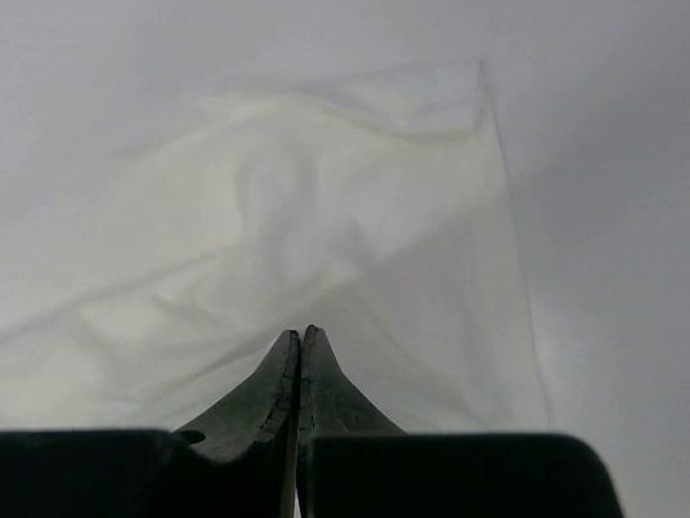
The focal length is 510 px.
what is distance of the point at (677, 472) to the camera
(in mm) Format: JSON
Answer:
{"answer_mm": 289}
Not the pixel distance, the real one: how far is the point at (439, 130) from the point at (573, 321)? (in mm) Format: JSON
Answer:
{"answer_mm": 130}
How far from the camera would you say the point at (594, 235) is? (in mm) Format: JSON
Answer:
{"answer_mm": 288}
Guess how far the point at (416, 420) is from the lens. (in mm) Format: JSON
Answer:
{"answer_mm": 292}
